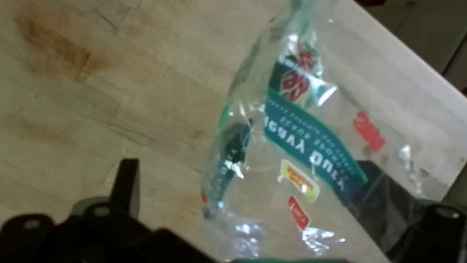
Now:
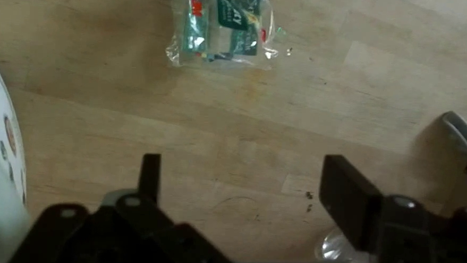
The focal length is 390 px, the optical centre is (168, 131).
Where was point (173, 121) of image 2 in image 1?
hidden
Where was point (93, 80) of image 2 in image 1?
[28, 187]
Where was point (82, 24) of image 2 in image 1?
[28, 135]
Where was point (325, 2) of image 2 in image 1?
[258, 152]
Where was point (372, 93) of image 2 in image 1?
[292, 237]
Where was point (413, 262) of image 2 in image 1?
on the gripper
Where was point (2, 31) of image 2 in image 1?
out of view
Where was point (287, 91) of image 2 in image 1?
[214, 225]
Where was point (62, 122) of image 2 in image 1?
out of view
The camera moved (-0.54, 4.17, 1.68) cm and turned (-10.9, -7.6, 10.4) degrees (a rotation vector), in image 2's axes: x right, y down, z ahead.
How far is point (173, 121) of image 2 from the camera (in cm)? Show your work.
Match in image 1: hidden, so can't triangulate
Depth ~ 34.6 cm
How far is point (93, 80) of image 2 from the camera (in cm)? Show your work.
Match in image 1: (28, 187)
Lens distortion: small
Corrected for the turn = (28, 187) rotated by (10.9, 7.6, -10.4) degrees = (91, 131)
Disparity in y = 131 - 80 = 51 px
Pixels from centre = 131 - 131 = 0 px
Depth = (focal length * move down - pixels from centre * move ahead) / disparity = (390 * 4.17 - 0 * 1.68) / 51 = (1626.3 - 0) / 51 = 1626.3 / 51 = 31.9 cm
